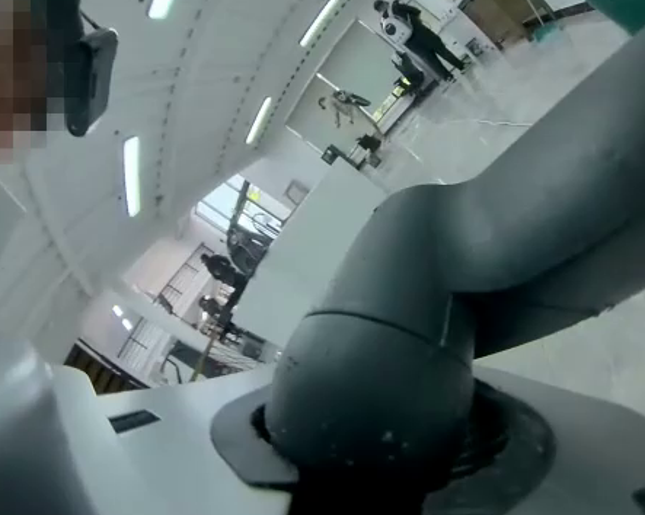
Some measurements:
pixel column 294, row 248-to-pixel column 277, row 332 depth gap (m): 0.317
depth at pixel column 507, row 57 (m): 1.152
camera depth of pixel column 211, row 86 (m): 2.918
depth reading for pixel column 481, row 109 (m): 1.116
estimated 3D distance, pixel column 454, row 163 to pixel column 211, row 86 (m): 3.845
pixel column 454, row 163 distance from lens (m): 1.082
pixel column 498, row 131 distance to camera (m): 0.805
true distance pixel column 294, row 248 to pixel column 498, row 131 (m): 1.239
